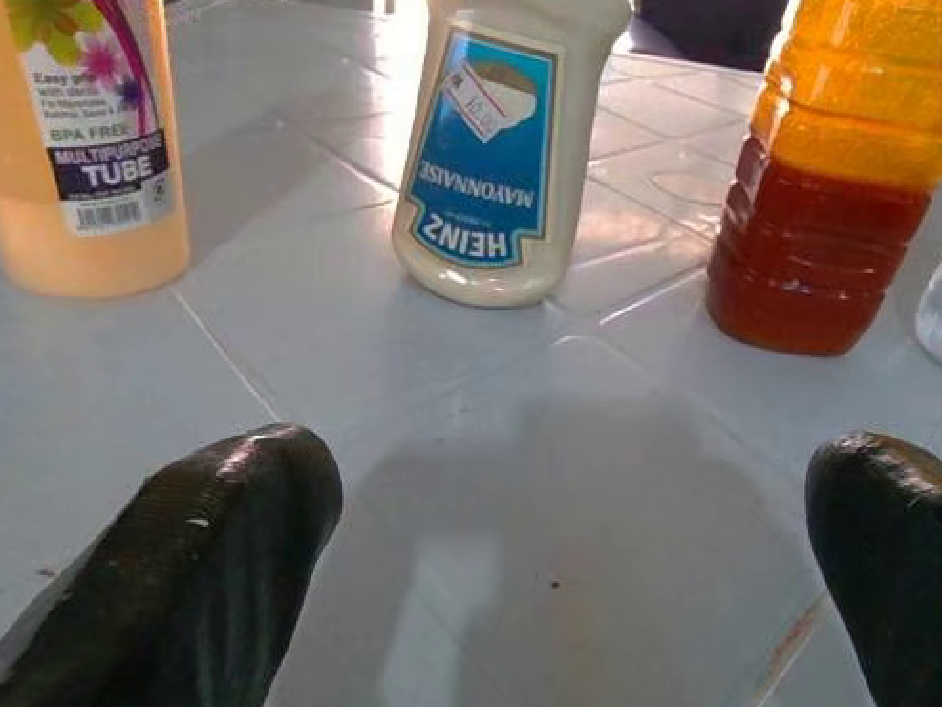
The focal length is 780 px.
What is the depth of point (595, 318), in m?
0.271
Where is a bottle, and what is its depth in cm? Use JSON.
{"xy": [520, 31], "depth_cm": 20.8}
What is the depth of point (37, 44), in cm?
18.3
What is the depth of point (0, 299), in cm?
22.8
